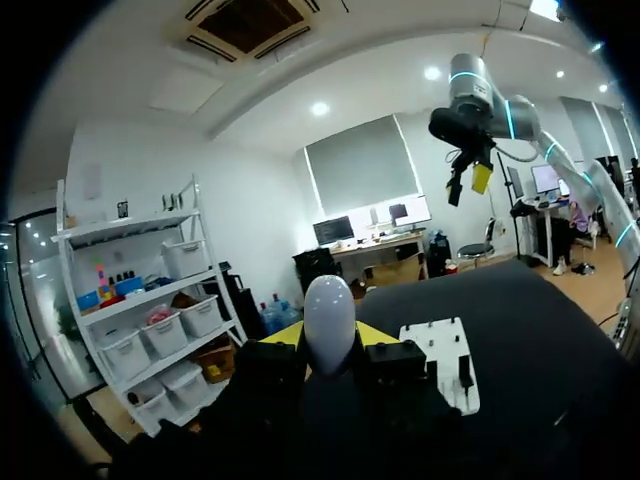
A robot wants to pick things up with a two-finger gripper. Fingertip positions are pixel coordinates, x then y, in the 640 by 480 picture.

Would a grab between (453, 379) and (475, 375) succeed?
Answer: Yes

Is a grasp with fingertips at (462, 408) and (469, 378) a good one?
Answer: No

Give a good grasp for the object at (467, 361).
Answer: [[452, 384], [475, 378]]

